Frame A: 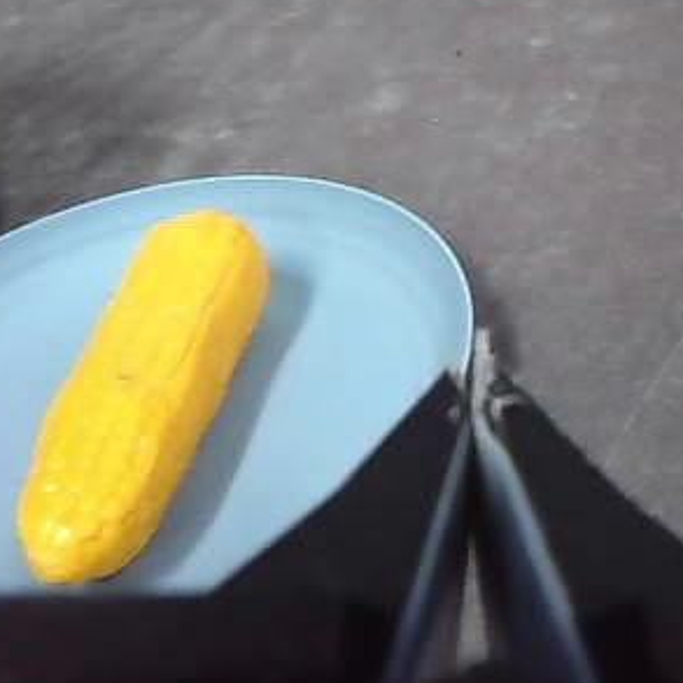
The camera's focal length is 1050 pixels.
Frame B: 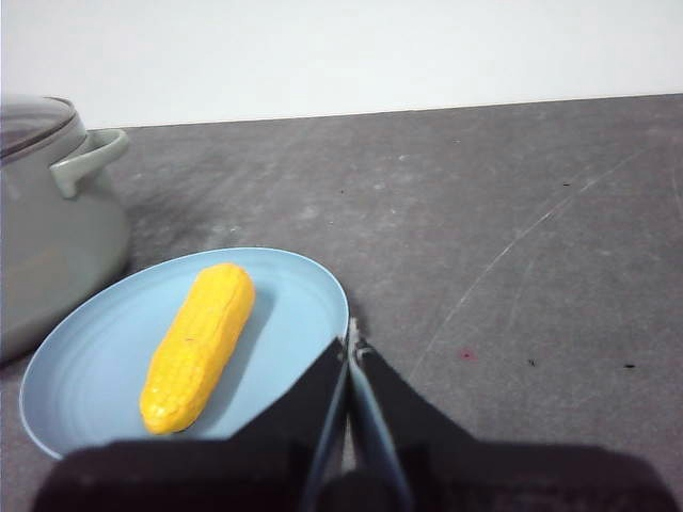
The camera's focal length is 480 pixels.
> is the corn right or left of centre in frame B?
left
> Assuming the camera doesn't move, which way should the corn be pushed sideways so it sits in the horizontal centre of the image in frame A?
right
